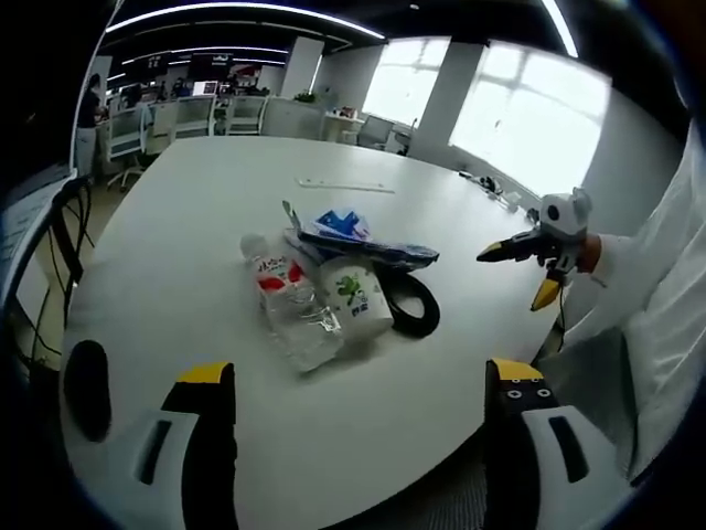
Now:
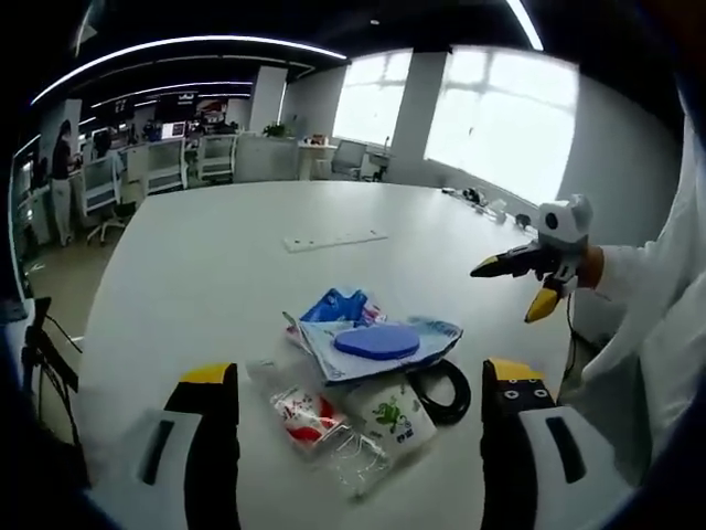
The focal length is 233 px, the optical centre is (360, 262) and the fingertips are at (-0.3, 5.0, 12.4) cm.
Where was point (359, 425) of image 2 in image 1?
[323, 297]
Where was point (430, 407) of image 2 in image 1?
[397, 313]
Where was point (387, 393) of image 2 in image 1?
[352, 269]
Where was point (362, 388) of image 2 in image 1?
[332, 261]
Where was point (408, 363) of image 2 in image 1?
[373, 251]
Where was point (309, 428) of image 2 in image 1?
[276, 280]
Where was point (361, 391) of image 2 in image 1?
[331, 264]
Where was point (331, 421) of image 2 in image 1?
[298, 279]
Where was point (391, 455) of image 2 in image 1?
[344, 332]
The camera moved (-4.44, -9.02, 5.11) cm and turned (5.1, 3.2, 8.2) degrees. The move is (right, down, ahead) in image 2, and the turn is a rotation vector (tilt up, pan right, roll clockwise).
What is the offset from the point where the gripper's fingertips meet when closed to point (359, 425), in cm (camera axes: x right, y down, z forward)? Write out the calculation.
Same point in image 1: (323, 297)
Lens distortion: too large to triangulate
Estimated depth ≈ 17.8 cm
Right of the camera ≈ -0.1 cm
Down from the camera ≈ 15.1 cm
Offset = (right, down, depth) - fingertips = (-0.1, 15.1, 17.8) - (-0.3, 5.0, 12.4) = (0.2, 10.1, 5.4) cm
Is that point where the fingertips would close? no
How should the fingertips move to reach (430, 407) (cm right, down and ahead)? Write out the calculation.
Same point in image 1: (397, 313)
Lens distortion: too large to triangulate
Estimated depth ≈ 22.5 cm
Right of the camera ≈ 8.2 cm
Down from the camera ≈ 17.0 cm
Offset = (right, down, depth) - fingertips = (8.2, 17.0, 22.5) - (-0.3, 5.0, 12.4) = (8.5, 12.0, 10.1) cm
Is that point where the fingertips would close? no
